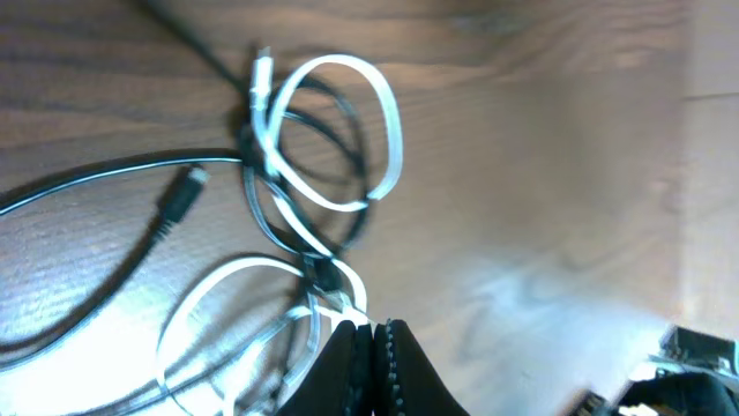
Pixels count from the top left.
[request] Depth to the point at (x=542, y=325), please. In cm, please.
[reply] 38.5
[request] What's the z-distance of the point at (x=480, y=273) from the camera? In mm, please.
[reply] 316
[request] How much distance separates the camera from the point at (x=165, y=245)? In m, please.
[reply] 0.173
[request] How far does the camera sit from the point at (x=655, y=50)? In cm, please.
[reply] 49.8
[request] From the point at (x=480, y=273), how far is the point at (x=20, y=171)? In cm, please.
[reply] 29.4
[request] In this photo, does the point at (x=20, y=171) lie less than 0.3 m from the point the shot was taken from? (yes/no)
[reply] yes
